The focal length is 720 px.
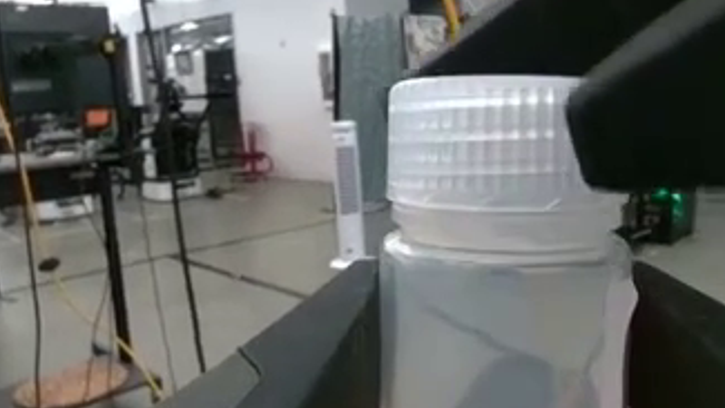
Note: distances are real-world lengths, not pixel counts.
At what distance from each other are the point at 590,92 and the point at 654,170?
0.039 ft

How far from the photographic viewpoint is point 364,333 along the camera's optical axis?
0.294 ft

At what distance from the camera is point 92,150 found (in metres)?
2.460

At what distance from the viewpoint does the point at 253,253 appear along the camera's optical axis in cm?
468.8

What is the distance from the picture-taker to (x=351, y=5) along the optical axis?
5.711m

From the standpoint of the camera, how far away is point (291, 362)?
2.96 inches

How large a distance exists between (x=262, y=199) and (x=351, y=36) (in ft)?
5.046

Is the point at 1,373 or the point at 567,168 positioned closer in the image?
the point at 567,168

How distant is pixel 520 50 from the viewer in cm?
11.9

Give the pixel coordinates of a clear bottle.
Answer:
(503,368)

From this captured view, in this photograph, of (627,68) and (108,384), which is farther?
(108,384)

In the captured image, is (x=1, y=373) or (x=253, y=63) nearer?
(x=1, y=373)

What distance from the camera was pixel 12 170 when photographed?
7.355 feet

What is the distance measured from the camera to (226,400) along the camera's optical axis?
0.222ft

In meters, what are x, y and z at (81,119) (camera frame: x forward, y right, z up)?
(2.436, -0.913, 0.280)

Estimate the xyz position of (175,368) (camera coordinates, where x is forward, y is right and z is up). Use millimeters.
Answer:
(2932, -726, -644)

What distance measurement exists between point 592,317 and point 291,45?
234.04 inches

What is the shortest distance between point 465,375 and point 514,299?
0.011 metres
